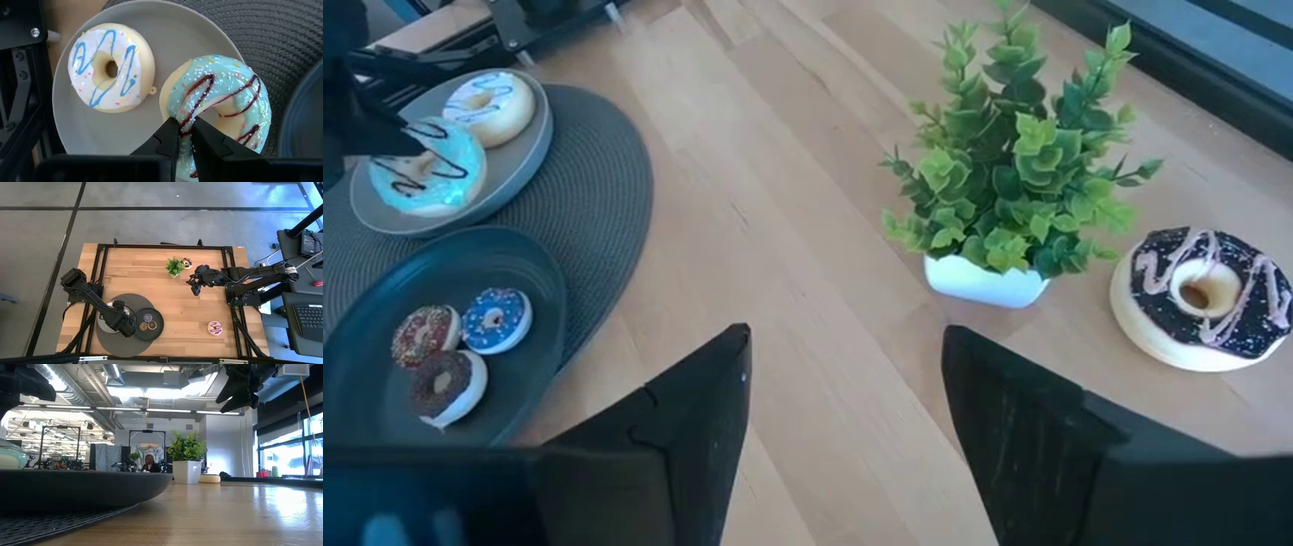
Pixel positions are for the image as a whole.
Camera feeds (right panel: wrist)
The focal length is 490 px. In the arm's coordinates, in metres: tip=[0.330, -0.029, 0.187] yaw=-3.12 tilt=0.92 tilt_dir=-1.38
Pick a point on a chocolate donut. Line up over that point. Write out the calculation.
Chocolate donut: at (1204, 296)
Where the gripper would land: (904, 479)
Gap right in the picture ≈ 0.171 m
Gap up in the picture ≈ 0.084 m
Picture right, in the arm's axes = (cos(yaw), sin(yaw)) = (cos(-3.12), sin(-3.12)) = (-1.000, -0.022)
Picture up, in the arm's axes = (-sin(yaw), cos(yaw)) = (0.022, -1.000)
Move = gap right · picture right + gap up · picture up = 0.171 · (-1.000, -0.022) + 0.084 · (0.022, -1.000) = (-0.169, -0.088) m
New position = tip + move = (0.330, -0.029) + (-0.169, -0.088) = (0.161, -0.117) m
Length of the move = √((-0.169)² + (-0.088)²) = 0.191 m
Lined up to begin with (within 0.02 m)? 0.191 ≥ 0.02, so no
